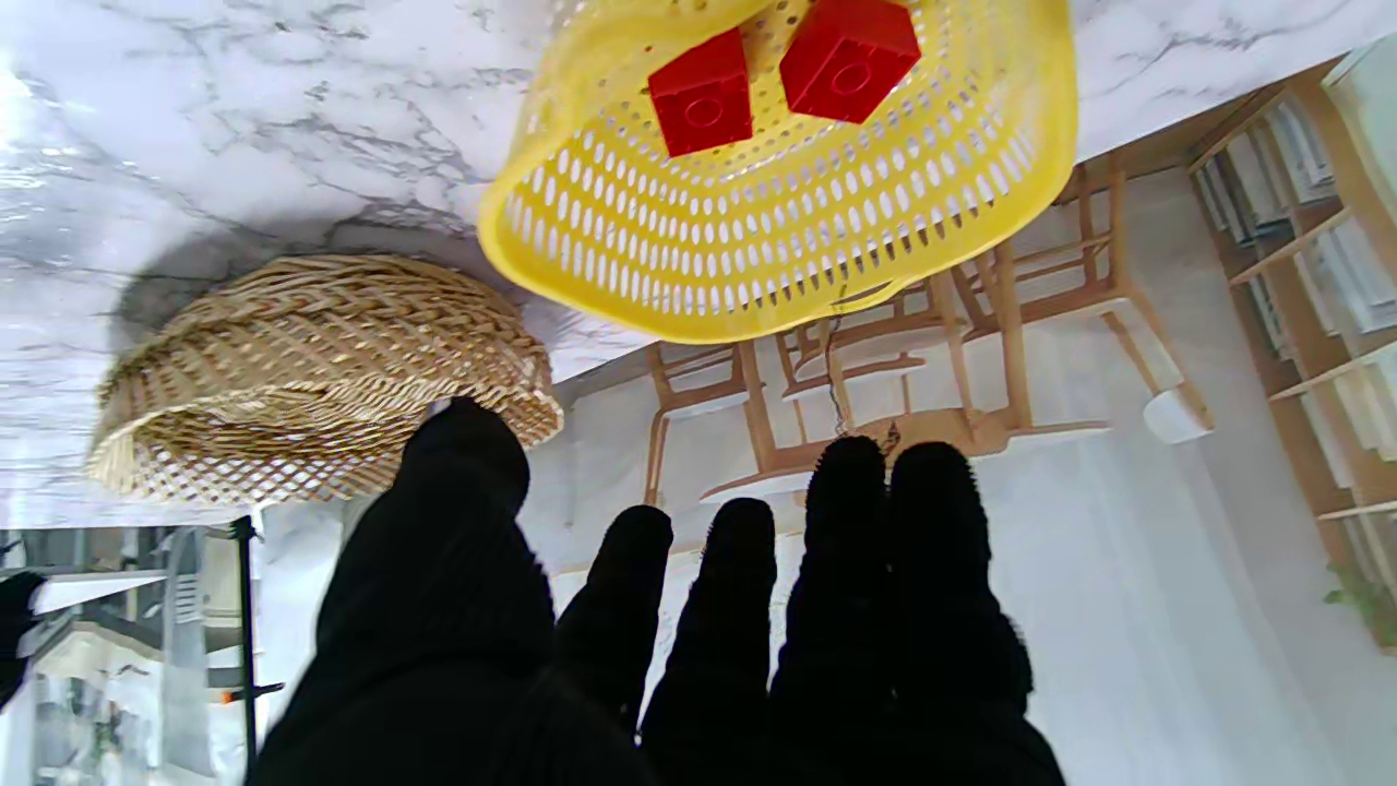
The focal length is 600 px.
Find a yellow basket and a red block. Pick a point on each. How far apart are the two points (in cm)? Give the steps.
Yellow basket: at (744, 238), depth ~ 27.2 cm
Red block: at (851, 56), depth ~ 18.6 cm
Offset across the image ~ 4.0 cm
Depth offset = 27.2 - 18.6 = 8.6 cm
Straight-line distance = sqrt(offset across the image**2 + depth offset**2) = sqrt(4.0**2 + 8.6**2) = 9.5 cm
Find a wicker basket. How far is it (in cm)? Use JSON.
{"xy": [288, 405], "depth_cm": 42.9}
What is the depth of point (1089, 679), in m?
0.512
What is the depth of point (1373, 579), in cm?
48.0
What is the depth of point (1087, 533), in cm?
55.3
